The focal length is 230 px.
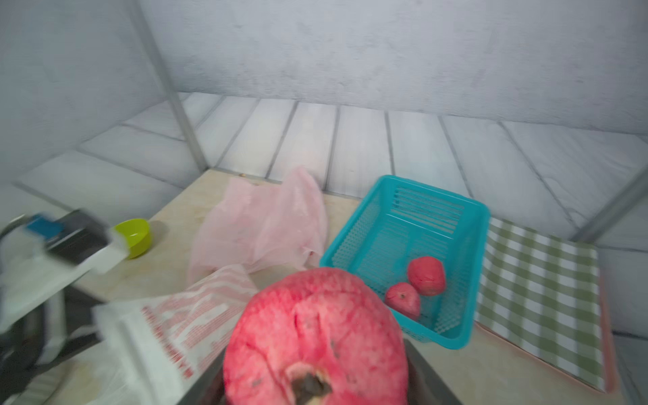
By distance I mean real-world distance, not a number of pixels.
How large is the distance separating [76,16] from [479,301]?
1011 millimetres

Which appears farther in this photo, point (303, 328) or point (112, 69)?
point (112, 69)

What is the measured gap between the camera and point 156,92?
675 mm

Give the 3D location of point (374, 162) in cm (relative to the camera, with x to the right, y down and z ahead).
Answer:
(15.6, -13.7, 64.4)

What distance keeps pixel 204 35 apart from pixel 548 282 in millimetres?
974

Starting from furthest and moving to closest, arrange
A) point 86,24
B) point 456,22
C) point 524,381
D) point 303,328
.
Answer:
point 86,24 → point 456,22 → point 524,381 → point 303,328

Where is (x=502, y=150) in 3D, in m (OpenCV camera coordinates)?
(0.412, -0.135, 0.510)

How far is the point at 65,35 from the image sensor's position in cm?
48.2

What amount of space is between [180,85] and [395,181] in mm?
716

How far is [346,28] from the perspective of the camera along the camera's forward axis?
50.5 centimetres

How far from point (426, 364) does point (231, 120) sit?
2.629ft

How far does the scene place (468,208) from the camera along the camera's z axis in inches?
20.41

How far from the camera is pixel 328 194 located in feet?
2.352

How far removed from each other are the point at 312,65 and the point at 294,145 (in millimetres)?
212

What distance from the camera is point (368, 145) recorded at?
2.072 feet

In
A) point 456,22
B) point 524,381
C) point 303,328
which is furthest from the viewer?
point 456,22

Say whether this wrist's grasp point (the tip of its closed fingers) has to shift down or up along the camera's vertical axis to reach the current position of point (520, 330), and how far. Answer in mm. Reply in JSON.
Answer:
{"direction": "down", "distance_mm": 149}

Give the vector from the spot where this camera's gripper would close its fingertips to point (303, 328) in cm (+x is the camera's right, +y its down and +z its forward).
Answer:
(-0.6, -1.5, -1.9)

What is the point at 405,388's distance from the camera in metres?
0.074

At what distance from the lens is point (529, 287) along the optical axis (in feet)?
1.546

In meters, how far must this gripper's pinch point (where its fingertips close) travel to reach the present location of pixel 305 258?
0.446

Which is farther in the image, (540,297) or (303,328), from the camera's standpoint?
(540,297)

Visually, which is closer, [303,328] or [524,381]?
[303,328]

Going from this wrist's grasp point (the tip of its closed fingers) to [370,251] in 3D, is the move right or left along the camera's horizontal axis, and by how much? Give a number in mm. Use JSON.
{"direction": "right", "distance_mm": 124}

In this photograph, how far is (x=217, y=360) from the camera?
0.079 meters

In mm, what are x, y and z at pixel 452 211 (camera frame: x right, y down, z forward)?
(318, -5, 545)

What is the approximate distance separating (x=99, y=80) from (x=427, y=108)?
31.52 inches
